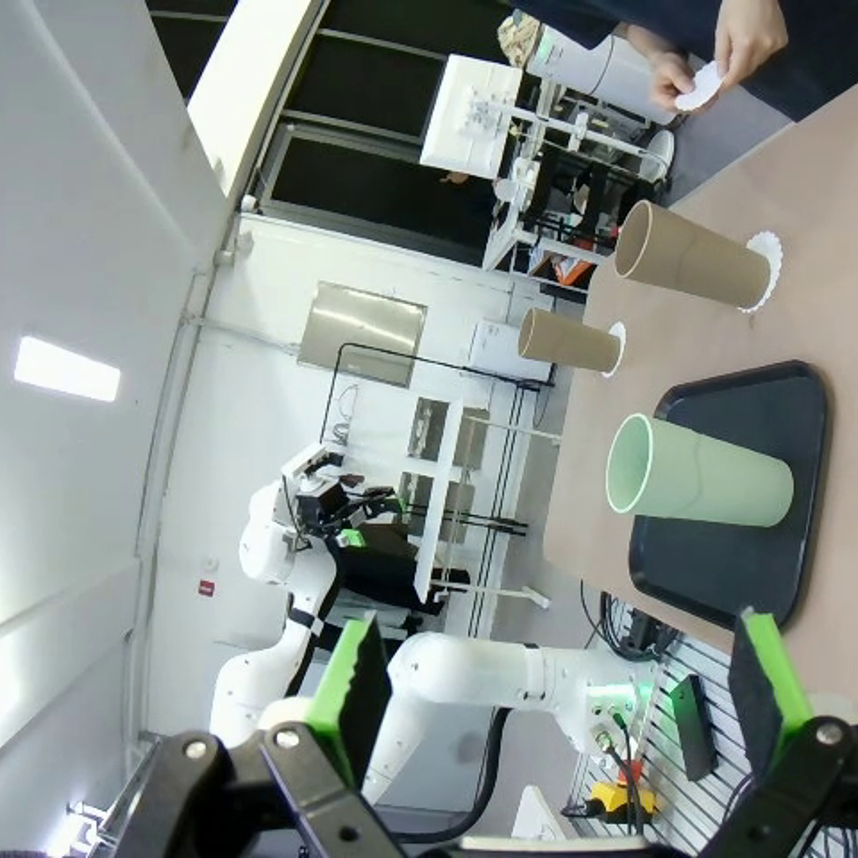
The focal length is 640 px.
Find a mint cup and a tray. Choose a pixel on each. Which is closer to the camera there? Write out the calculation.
Mint cup: pixel (669, 472), depth ≈ 51.0 cm
Tray: pixel (712, 571), depth ≈ 66.4 cm
Comparison: 51.0 < 66.4
Answer: mint cup
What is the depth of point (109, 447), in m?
3.013
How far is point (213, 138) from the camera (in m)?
3.730
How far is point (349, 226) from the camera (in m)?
4.468
